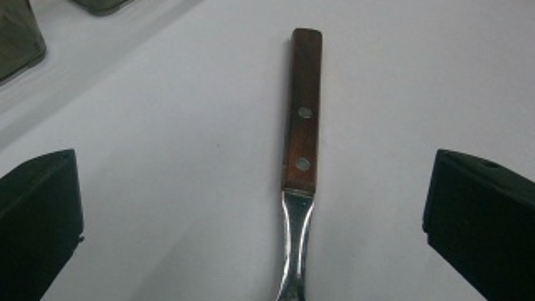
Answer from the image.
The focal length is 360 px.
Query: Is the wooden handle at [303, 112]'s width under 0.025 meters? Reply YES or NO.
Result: YES
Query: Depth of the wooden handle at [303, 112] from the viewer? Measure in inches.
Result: 6.2 inches
